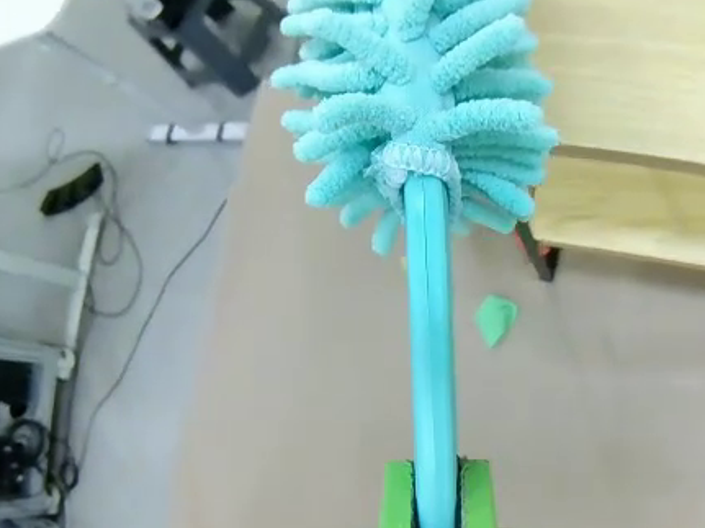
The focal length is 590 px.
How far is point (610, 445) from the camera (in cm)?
53.5
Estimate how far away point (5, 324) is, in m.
1.991
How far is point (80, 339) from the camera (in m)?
1.863
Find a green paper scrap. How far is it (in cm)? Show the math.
Pixel: (496, 316)
Opposite edges: (482, 334), (508, 299)
Size in the image = sqrt((508 - 482)^2 + (334 - 299)^2) = 44 px
Actual size ≈ 4.3 cm
Distance from the camera = focal length * actual size / size in the image = 590 * 4.3 / 44 = 57.7 cm
